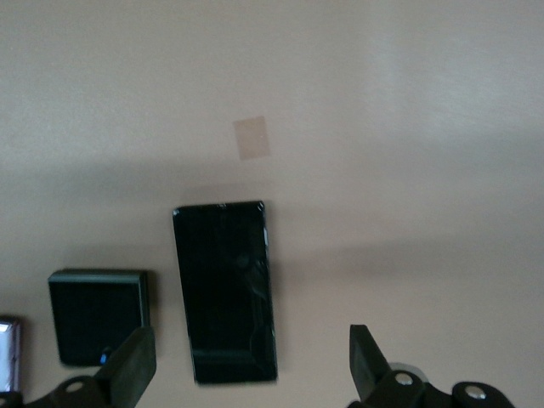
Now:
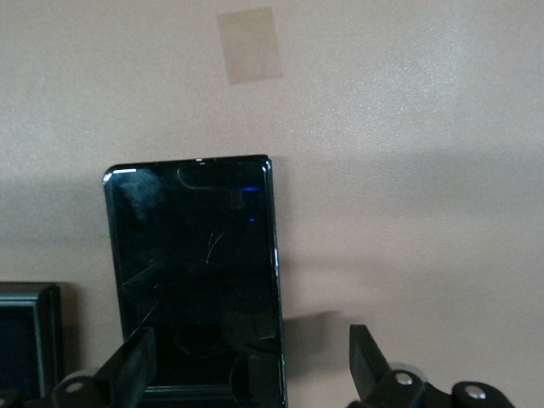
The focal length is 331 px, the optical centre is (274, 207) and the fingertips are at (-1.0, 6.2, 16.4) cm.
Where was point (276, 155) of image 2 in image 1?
[267, 199]
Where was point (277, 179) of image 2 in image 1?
[268, 213]
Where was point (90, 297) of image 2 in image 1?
[164, 279]
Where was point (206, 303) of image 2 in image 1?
[229, 283]
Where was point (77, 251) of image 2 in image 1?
[156, 253]
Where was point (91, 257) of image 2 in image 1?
[164, 255]
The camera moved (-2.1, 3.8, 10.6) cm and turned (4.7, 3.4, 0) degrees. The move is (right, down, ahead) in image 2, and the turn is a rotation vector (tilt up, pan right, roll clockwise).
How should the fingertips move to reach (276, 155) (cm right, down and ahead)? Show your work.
Match in image 1: (267, 199)
Lens distortion: small
With the camera's turn undone = (267, 199) rotated by (-4.7, -3.4, 0) degrees = (247, 226)
Parallax in y = 226 − 155 = 71 px
Pixels from centre = 226 − 207 = 19 px
Depth = (focal length × move down − pixels from centre × move ahead) / parallax = (331 × 3.8 − 19 × 10.6) / 71 = (1257.8 − 201.4) / 71 = 1056.4 / 71 = 14.9 cm
Right of the camera = (x − centre x) × depth / focal length = (276 − 274) × 14.9 / 331 = 0.1 cm
Down from the camera = (y − centre y) × depth / focal length = (155 − 207) × 14.9 / 331 = -2.3 cm
Offset = (right, down, depth) − fingertips = (0.1, -2.3, 14.9) − (-1.0, 6.2, 16.4) = (1.1, -8.5, -1.5) cm
Between the fingers? no
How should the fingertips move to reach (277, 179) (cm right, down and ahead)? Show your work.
Match in image 1: (268, 213)
Lens distortion: small
With the camera's turn undone = (268, 213) rotated by (-4.7, -3.4, 0) degrees = (248, 240)
Parallax in y = 240 − 179 = 61 px
Pixels from centre = 240 − 207 = 33 px
Depth = (focal length × move down − pixels from centre × move ahead) / parallax = (331 × 3.8 − 33 × 10.6) / 61 = (1257.8 − 349.8) / 61 = 908 / 61 = 14.9 cm
Right of the camera = (x − centre x) × depth / focal length = (277 − 274) × 14.9 / 331 = 0.1 cm
Down from the camera = (y − centre y) × depth / focal length = (179 − 207) × 14.9 / 331 = -1.3 cm
Offset = (right, down, depth) − fingertips = (0.1, -1.3, 14.9) − (-1.0, 6.2, 16.4) = (1.1, -7.5, -1.5) cm
Between the fingers? no
